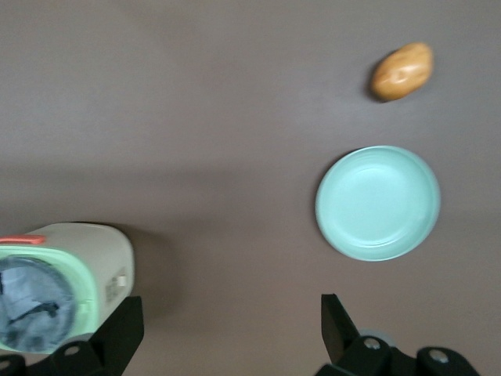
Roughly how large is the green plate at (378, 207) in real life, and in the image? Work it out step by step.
Actual size: about 20.5 cm
Opposite edges: (315, 203), (439, 203)
Size in pixels = 439 - 315 = 124 px
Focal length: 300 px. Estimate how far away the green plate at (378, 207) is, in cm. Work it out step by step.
Distance = focal length * actual size / size in pixels = 300 * 20.5 / 124 = 49.6 cm
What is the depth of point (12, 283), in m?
0.40
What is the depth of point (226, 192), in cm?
54.2
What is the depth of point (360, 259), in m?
0.55
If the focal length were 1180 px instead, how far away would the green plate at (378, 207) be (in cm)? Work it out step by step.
Distance = focal length * actual size / size in pixels = 1180 * 20.5 / 124 = 195.1 cm
